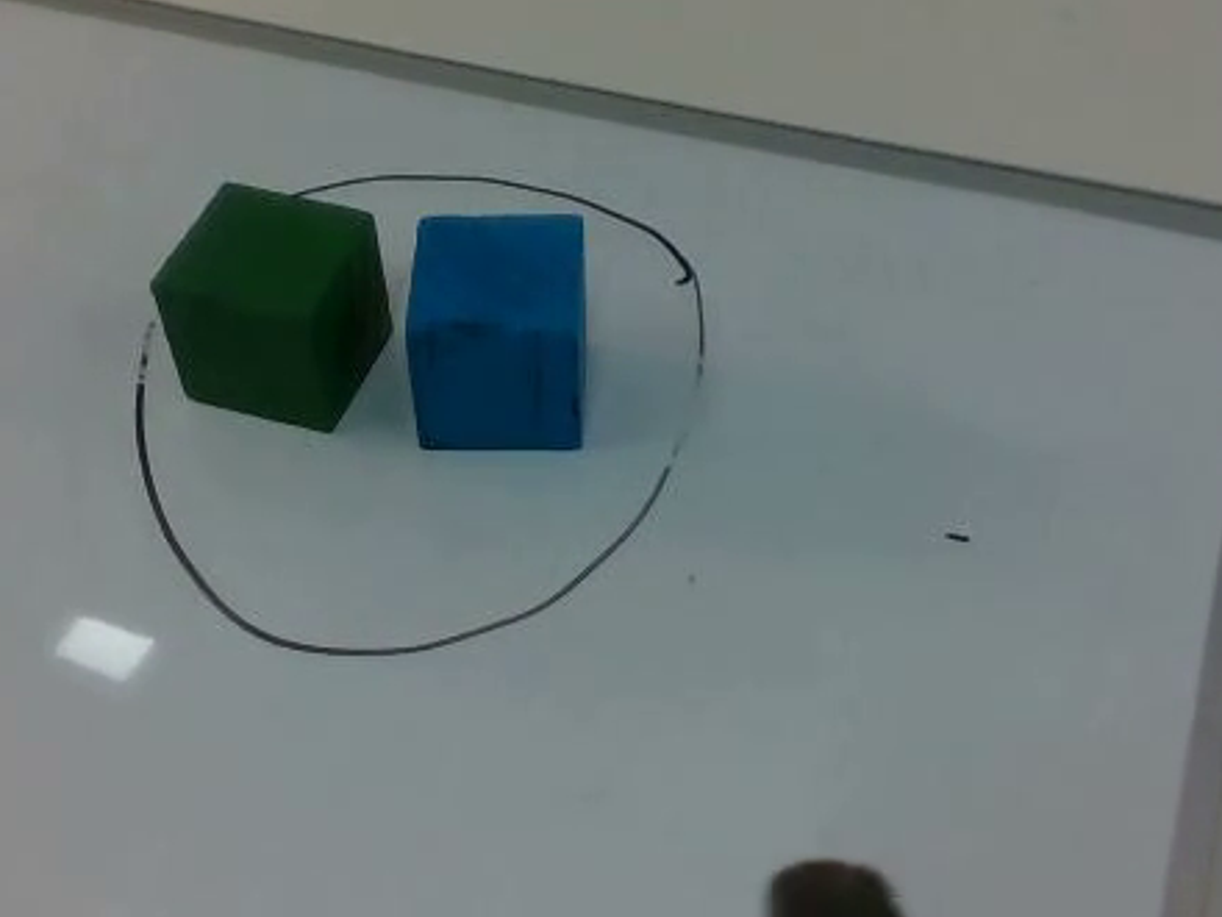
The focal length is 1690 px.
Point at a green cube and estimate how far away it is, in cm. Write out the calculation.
Pixel: (268, 293)
Edges: (248, 411), (296, 197)
Apparent size = sqrt((296 - 248)^2 + (411 - 197)^2) = 219 px
Physical size ≈ 6.6 cm
Depth = focal length * physical size / apparent size = 1690 * 6.6 / 219 = 50.9 cm
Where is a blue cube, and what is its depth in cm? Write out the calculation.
Pixel: (498, 301)
Edges: (495, 218), (495, 448)
Apparent size = 448 - 218 = 230 px
Physical size ≈ 6.8 cm
Depth = focal length * physical size / apparent size = 1690 * 6.8 / 230 = 50.0 cm
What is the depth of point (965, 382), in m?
0.528
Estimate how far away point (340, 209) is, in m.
0.510
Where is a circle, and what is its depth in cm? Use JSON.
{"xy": [348, 543], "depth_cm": 49.3}
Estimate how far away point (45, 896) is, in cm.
42.2
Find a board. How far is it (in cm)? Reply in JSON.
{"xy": [892, 584], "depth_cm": 47.7}
